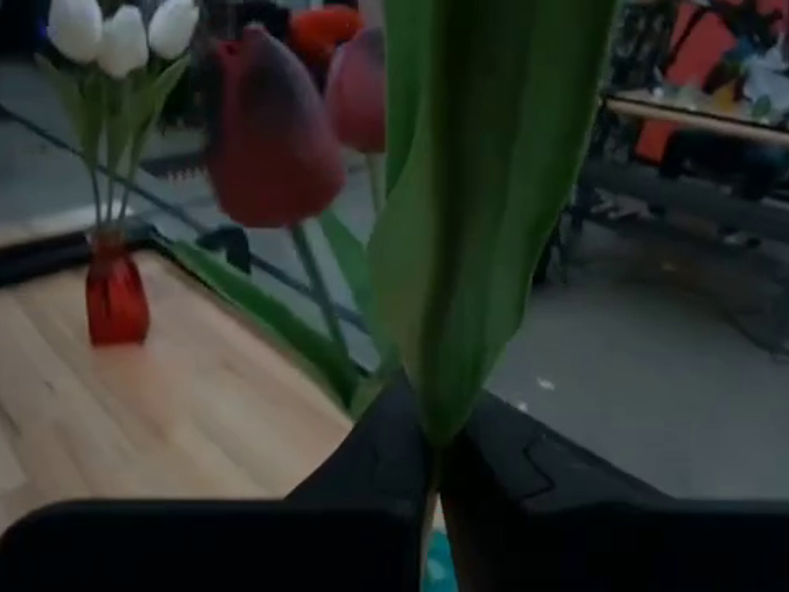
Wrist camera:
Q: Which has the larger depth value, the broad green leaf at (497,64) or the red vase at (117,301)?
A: The red vase, I'd say.
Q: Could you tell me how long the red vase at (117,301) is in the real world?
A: Best guess, 0.109 m.
